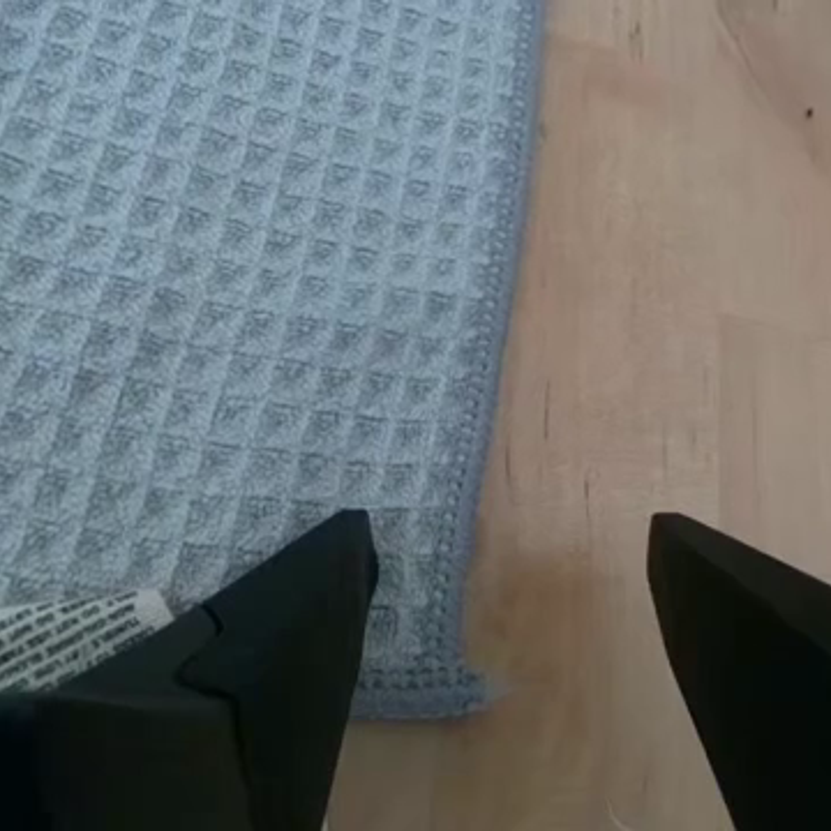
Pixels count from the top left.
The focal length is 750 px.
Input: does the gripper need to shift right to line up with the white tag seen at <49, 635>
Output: No
